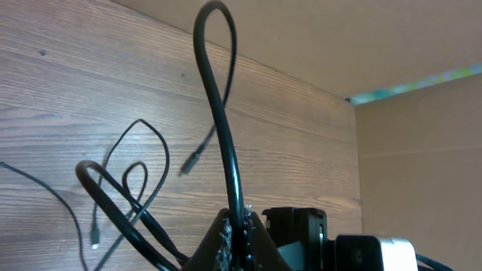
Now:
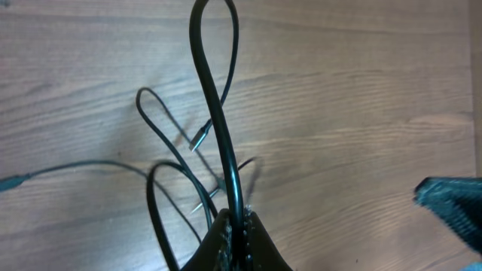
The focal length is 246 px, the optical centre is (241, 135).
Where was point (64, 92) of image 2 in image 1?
[62, 123]
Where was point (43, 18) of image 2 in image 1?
[66, 68]
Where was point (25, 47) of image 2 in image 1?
[45, 84]
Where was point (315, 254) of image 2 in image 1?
out of view
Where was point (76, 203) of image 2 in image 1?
[37, 218]
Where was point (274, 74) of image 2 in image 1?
hidden
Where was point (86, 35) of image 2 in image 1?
[94, 86]
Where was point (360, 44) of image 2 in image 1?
[287, 136]
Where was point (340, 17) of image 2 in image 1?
[275, 115]
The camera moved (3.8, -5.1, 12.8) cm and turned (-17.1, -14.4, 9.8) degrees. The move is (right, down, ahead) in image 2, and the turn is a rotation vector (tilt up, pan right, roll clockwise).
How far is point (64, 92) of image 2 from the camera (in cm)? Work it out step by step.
Same point in image 1: (62, 123)
Lens distortion: small
With the camera's turn undone = (62, 123) rotated by (17.1, 14.4, -9.8) degrees = (133, 77)
Shift in x = 133 − 64 = 69 px
Pixels from centre = 133 − 241 = -108 px
Depth = (focal length × move right − pixels from centre × move ahead) ÷ shift = (246 × 3.8 − (-108) × 12.8) ÷ 69 = (934.8 − (-1382.4)) ÷ 69 = 2317.2 ÷ 69 = 33.6 cm
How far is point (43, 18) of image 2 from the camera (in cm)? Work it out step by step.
Same point in image 1: (66, 68)
Lens distortion: small
With the camera's turn undone = (66, 68) rotated by (17.1, 14.4, -9.8) degrees = (119, 23)
Shift in x = 119 − 43 = 76 px
Pixels from centre = 119 − 241 = -122 px
Depth = (focal length × move right − pixels from centre × move ahead) ÷ shift = (246 × 3.8 − (-122) × 12.8) ÷ 76 = (934.8 − (-1561.6)) ÷ 76 = 2496.4 ÷ 76 = 32.8 cm
